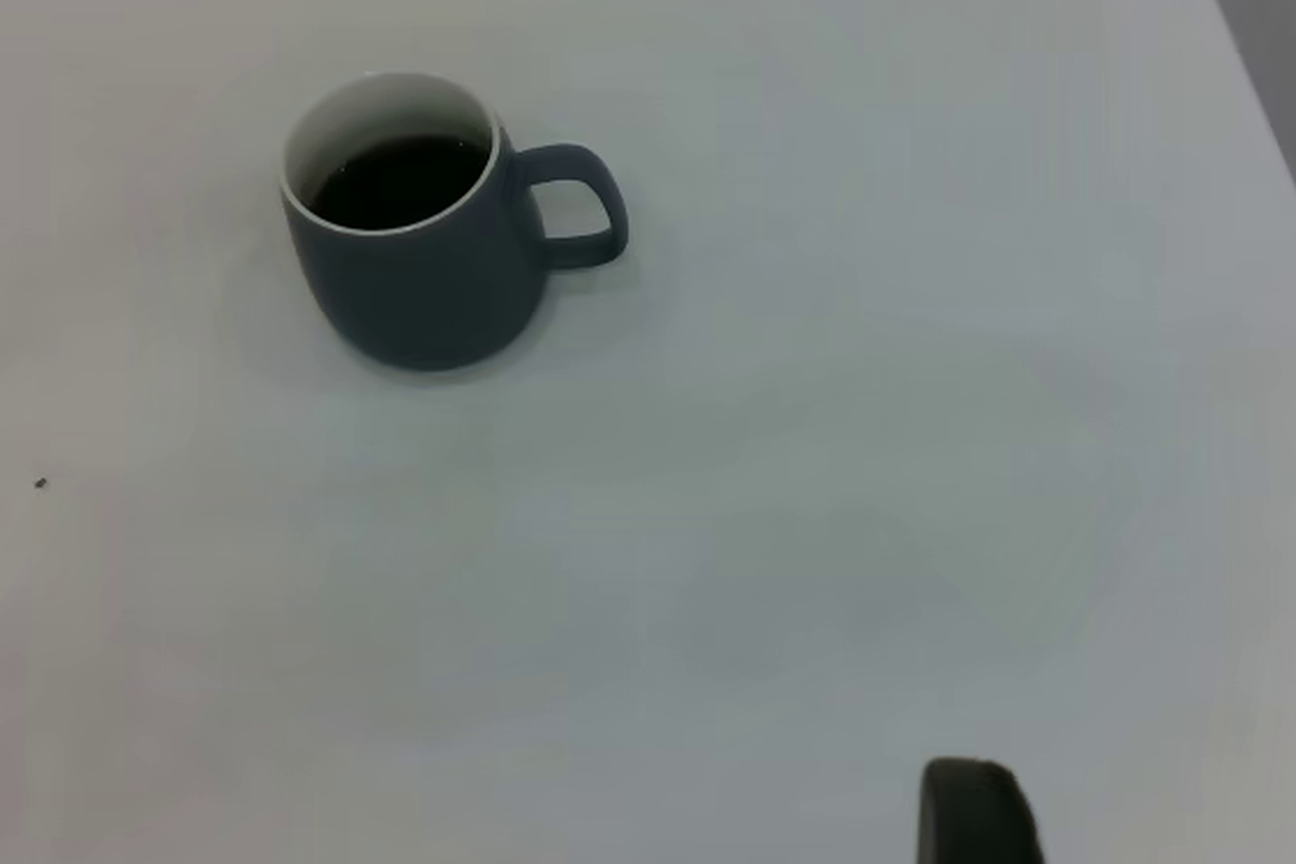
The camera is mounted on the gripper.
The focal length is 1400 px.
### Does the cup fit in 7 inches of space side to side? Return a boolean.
true

